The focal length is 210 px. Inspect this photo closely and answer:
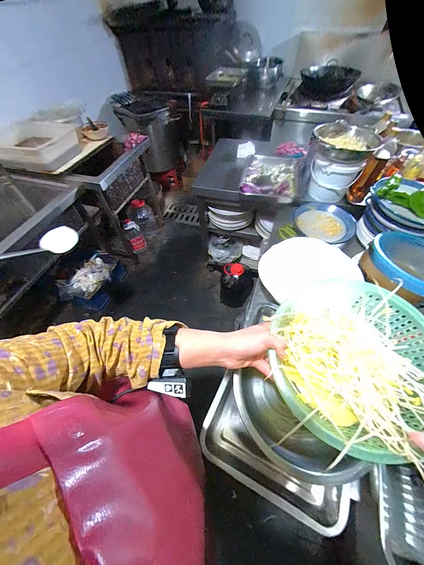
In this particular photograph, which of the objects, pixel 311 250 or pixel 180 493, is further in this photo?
pixel 311 250

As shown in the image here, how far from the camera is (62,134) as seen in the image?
131.9cm

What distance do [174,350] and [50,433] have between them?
0.175 m

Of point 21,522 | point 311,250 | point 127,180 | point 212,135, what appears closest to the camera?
point 21,522

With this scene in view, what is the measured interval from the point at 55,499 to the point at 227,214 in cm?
131.5

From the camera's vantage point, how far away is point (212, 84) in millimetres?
1806

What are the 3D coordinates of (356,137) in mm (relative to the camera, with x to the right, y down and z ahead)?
(633, -636, 934)

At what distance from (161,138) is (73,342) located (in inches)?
93.46

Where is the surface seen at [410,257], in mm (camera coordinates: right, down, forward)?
(654, -83, 700)

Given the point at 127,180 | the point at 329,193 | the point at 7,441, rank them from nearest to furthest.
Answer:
the point at 7,441 → the point at 329,193 → the point at 127,180

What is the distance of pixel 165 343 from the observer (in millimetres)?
324

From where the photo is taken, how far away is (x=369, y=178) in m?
0.968

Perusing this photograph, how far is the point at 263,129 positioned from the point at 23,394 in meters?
2.415

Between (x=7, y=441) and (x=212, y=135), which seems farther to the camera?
(x=212, y=135)

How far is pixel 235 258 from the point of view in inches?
59.71

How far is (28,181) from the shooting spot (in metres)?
1.254

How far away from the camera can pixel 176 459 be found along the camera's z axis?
0.864ft

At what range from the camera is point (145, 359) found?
314 millimetres

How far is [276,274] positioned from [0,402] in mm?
727

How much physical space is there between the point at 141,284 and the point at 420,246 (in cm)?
157.7

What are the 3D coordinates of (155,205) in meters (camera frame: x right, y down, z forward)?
(-0.590, -0.803, 2.215)

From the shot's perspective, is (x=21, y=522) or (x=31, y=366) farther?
(x=31, y=366)

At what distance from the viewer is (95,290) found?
1.522m
